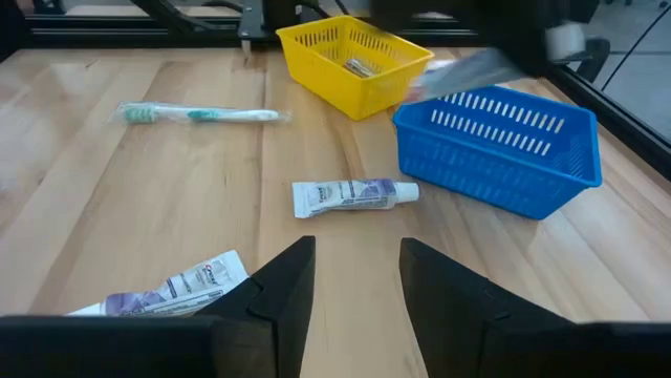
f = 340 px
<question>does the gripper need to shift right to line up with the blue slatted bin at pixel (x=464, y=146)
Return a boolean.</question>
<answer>true</answer>
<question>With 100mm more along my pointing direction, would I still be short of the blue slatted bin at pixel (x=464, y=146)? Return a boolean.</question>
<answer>true</answer>
